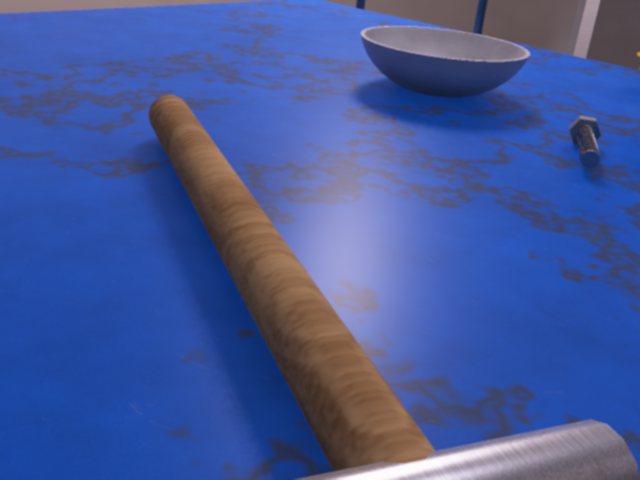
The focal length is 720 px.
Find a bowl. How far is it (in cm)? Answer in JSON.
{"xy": [438, 69], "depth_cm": 55.8}
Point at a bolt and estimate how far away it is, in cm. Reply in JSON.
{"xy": [586, 140], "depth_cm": 47.1}
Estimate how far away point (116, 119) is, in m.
0.465
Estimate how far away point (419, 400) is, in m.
0.232
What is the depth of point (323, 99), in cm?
55.9
